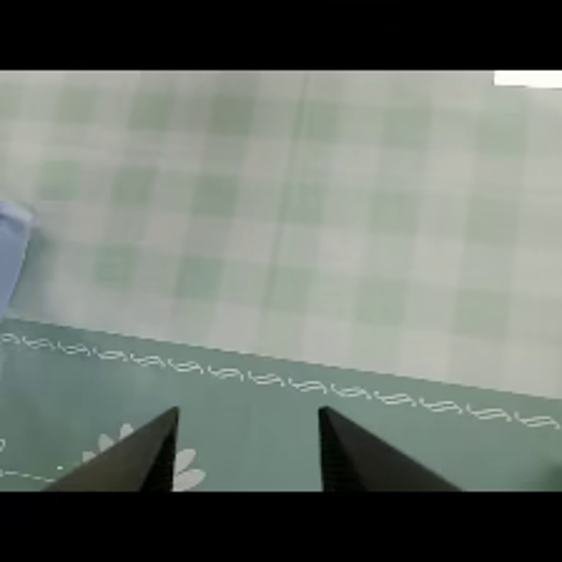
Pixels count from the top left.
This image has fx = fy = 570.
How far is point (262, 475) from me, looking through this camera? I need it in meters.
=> 0.462 m or so.
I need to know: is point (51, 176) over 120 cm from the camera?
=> no
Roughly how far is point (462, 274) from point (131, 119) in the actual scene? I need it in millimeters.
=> Straight line: 335 mm.
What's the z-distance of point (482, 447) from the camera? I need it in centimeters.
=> I'd estimate 43.6 cm.
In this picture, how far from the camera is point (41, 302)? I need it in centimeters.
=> Depth: 53.1 cm.
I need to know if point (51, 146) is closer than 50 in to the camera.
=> yes
